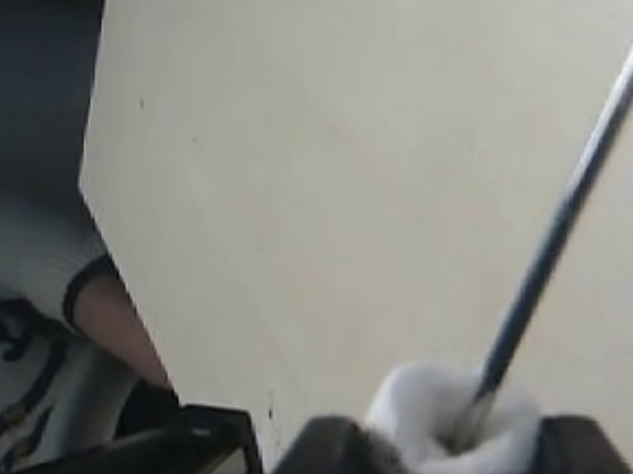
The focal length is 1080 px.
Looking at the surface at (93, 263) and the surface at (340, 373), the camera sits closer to the surface at (340, 373).
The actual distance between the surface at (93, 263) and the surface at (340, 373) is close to 75.9 centimeters.
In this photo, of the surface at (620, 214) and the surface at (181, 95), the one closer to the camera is the surface at (620, 214).
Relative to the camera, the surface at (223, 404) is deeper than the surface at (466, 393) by 42.3 centimeters.
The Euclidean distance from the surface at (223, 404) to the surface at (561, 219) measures 28.1 centimeters.
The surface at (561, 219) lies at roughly 30.2 centimeters from the camera.
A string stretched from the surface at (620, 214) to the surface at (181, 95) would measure 37.1 centimeters.
